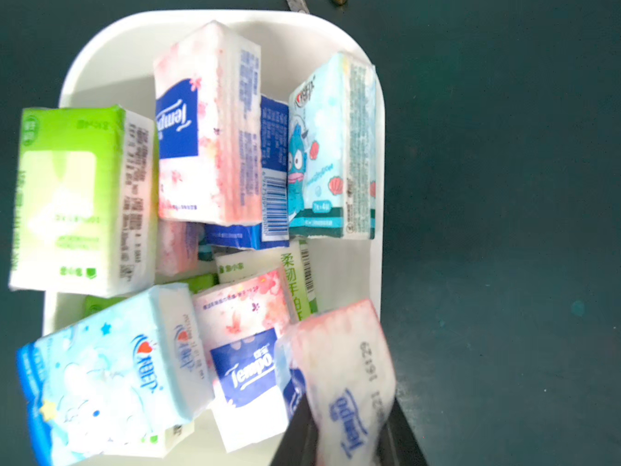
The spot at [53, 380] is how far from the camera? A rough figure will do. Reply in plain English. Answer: The spot at [53, 380] has a depth from the camera of 146 mm.
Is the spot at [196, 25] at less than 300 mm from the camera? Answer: Yep.
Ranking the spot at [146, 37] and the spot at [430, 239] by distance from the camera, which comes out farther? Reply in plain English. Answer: Of the two, the spot at [146, 37] and the spot at [430, 239], the farther is the spot at [430, 239].
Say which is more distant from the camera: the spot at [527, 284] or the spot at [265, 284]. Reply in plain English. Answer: Looking at the spot at [527, 284] and the spot at [265, 284], the one further back is the spot at [527, 284].
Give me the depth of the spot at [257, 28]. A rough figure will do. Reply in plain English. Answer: The camera depth at the spot at [257, 28] is 167 mm.
